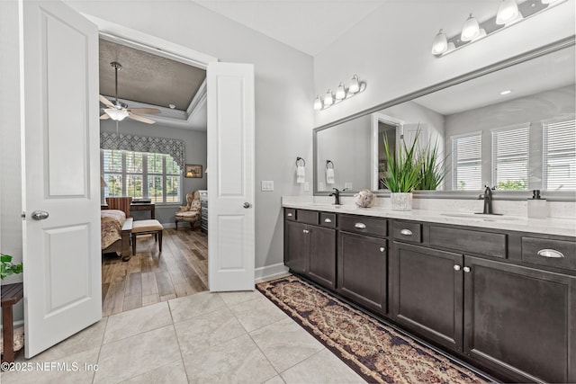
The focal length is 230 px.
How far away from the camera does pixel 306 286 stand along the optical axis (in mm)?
2518

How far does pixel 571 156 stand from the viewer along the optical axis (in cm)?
133

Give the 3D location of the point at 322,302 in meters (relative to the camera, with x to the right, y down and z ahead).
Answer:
(0.32, 1.01, 2.15)

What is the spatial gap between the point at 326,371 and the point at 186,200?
247 inches

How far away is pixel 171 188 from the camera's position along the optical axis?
673 cm

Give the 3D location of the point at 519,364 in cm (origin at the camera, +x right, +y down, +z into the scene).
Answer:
(113, 84, 114)

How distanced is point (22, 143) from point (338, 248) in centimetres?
236

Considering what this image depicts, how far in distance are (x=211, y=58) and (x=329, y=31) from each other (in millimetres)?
1412

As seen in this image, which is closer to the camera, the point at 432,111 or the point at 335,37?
the point at 432,111

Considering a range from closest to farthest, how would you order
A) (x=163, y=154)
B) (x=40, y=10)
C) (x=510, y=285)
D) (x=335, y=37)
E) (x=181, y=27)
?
(x=510, y=285)
(x=40, y=10)
(x=181, y=27)
(x=335, y=37)
(x=163, y=154)

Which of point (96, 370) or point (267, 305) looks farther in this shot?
point (267, 305)

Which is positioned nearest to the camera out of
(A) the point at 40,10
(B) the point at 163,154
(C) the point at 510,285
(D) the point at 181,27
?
(C) the point at 510,285

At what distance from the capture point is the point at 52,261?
1.58 metres

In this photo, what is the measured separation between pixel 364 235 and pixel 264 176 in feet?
4.53

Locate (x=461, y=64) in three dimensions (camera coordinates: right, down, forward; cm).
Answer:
(132, -97, 179)

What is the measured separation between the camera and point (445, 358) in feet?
4.70

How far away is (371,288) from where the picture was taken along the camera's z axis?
1.85 metres

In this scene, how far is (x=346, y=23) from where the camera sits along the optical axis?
2631 mm

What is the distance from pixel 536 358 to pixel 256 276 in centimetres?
225

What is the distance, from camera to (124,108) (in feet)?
12.8

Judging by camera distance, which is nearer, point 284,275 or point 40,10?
point 40,10

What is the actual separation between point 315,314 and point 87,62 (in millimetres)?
2665

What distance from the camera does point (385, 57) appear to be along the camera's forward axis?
2338mm
